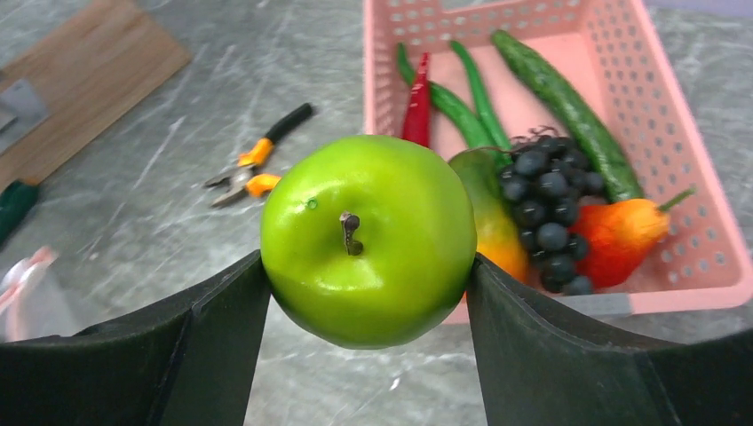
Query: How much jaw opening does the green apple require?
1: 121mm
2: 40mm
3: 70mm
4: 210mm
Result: 3
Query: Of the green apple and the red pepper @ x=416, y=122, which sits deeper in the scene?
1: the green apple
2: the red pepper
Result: 2
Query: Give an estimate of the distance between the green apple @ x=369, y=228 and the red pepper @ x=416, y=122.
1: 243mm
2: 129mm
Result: 1
